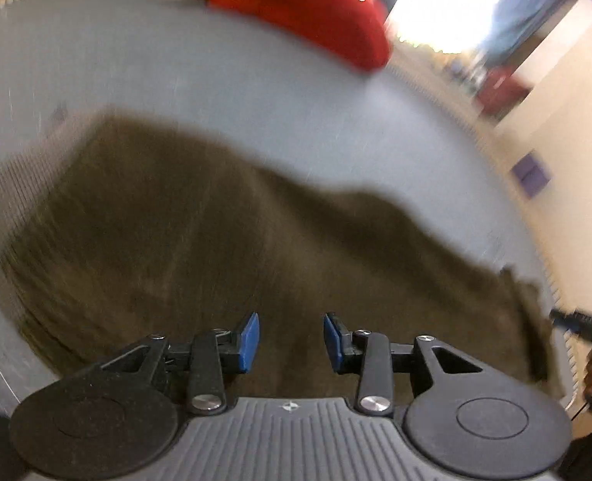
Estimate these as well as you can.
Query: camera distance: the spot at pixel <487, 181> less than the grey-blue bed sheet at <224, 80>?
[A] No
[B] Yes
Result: [A] No
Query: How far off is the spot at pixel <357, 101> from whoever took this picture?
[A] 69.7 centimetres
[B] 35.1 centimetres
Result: [A] 69.7 centimetres
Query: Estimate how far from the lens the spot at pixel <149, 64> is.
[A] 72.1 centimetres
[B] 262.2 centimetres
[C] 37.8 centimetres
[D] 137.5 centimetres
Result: [C] 37.8 centimetres
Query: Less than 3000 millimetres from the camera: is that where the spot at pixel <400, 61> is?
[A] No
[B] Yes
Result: [B] Yes
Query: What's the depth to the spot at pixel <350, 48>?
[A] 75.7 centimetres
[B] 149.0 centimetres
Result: [A] 75.7 centimetres
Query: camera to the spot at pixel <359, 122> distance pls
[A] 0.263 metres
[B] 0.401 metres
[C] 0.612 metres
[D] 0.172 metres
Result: [C] 0.612 metres
